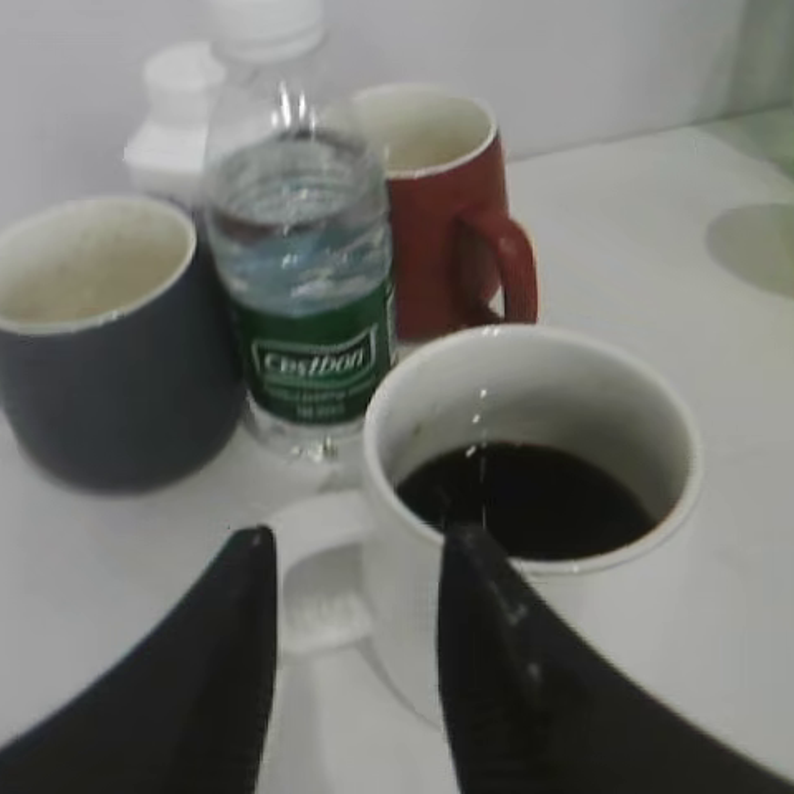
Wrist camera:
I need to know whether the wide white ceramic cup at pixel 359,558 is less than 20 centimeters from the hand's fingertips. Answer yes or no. yes
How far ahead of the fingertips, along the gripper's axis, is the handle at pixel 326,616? 0.090 meters from the fingertips.
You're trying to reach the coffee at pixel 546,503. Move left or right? Right!
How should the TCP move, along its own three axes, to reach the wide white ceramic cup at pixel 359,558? You'd move 0.004 meters right, 0.059 meters down and 0.093 meters forward.
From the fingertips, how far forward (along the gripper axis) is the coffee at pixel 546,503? Around 0.103 meters to go.
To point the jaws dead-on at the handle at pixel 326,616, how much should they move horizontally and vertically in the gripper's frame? The in-plane displacement from the gripper axis to the handle at pixel 326,616 amounts to 0.005 meters left and 0.076 meters down.
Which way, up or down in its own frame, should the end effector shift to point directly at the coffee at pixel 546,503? In the tool frame, the vertical direction toward the coffee at pixel 546,503 is down.
